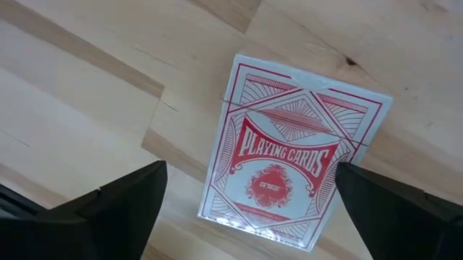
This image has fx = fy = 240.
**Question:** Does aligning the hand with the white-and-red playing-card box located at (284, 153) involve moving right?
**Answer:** Yes.

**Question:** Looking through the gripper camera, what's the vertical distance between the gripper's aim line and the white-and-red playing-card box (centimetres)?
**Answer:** 0.8 centimeters up.

